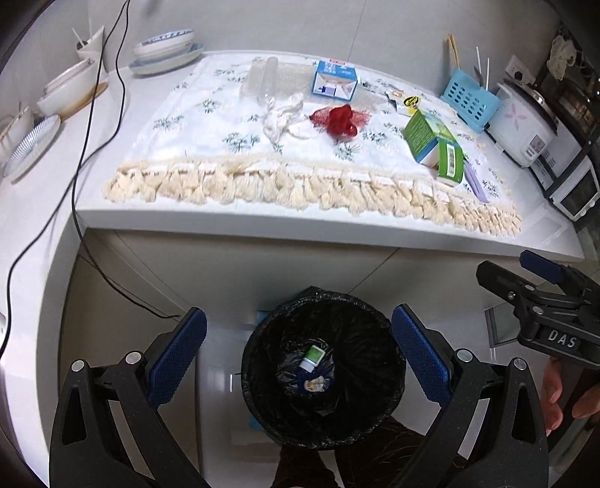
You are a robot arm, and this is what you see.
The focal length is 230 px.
The picture puts the surface at 279,231 at a depth of 8.4 inches.
The range from the camera to the surface at 178,410 is 20.4 inches.
In the depth comparison of the surface at 198,157 and the surface at 386,383, the closer one is the surface at 198,157.
The depth at the surface at 220,436 is 26.0 inches.
The estimated distance from the surface at 248,223 to the surface at 198,157 is 3.5 inches.
From the look of it, the surface at 269,216 is 7.7 inches from the camera.
The surface at 248,223 lies at roughly 8.0 inches from the camera.
